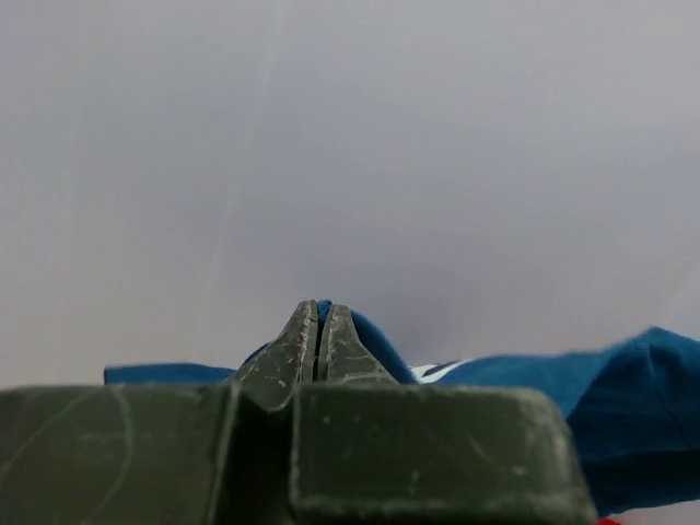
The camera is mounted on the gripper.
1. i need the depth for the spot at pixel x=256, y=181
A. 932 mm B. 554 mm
B
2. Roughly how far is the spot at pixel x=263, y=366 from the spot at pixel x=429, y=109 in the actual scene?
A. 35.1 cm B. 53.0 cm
B
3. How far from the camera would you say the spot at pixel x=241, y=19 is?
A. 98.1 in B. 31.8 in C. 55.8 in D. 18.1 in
D
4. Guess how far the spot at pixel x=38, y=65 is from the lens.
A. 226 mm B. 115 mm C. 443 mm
C
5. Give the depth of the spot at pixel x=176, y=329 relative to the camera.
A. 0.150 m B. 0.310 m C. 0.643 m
C
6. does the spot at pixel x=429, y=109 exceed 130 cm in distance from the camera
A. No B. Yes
A
